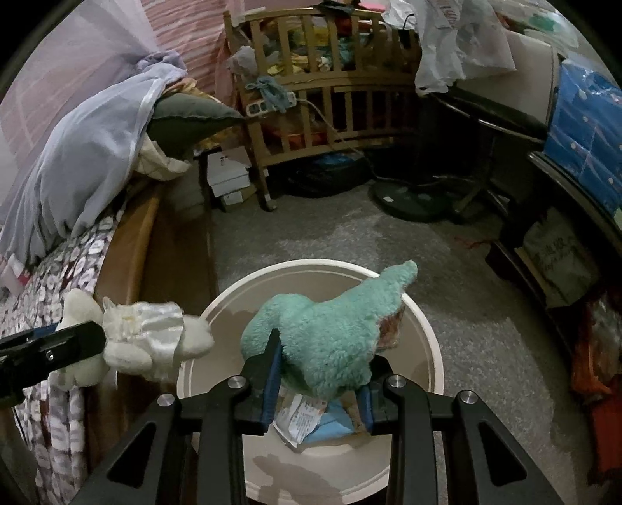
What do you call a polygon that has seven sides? A heptagon
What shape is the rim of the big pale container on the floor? Its rim is round.
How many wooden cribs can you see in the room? There is one wooden crib.
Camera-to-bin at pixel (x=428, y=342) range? Its depth is about 20.5 cm.
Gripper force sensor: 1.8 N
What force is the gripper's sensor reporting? The gripper's force sensor reports 1.8 N.
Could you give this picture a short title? Plush Toy Pickup in a Cluttered Bedroom
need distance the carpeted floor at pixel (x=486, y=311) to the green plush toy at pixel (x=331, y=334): Roughly 73.7 cm in a straight line.
